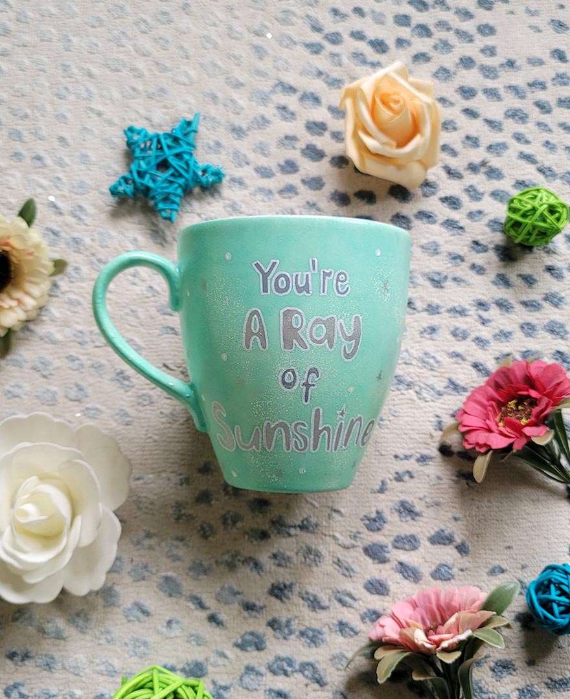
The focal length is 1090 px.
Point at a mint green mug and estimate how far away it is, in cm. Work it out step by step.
Position in the image: (280, 342)
Endpoints: (261, 216), (308, 490)
Size in pixels = √((308 − 261)² + (490 − 216)²) = 278 px
Actual size ≈ 10.8 cm
Depth = focal length × actual size / size in pixels = 1090 × 10.8 / 278 = 42.3 cm
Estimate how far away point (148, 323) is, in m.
0.495
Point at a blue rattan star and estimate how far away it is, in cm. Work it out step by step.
Position in the image: (165, 167)
Endpoints: (112, 193), (194, 148)
Size in pixels = √((194 − 112)² + (193 − 148)²) = 94 px
Actual size ≈ 4.2 cm
Depth = focal length × actual size / size in pixels = 1090 × 4.2 / 94 = 48.7 cm
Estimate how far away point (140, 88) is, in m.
0.507
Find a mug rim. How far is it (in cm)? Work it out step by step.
Position in the image: (302, 216)
Endpoints: (182, 228), (407, 230)
Size in pixels = √((407 − 182)² + (230 − 228)²) = 225 px
Actual size ≈ 8.7 cm
Depth = focal length × actual size / size in pixels = 1090 × 8.7 / 225 = 42.1 cm
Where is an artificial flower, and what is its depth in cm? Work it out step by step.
Position in the image: (392, 125)
Endpoints: (378, 70), (409, 188)
Size in pixels = √((409 − 378)² + (188 − 70)²) = 122 px
Actual size ≈ 5.4 cm
Depth = focal length × actual size / size in pixels = 1090 × 5.4 / 122 = 48.2 cm
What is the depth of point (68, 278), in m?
0.496
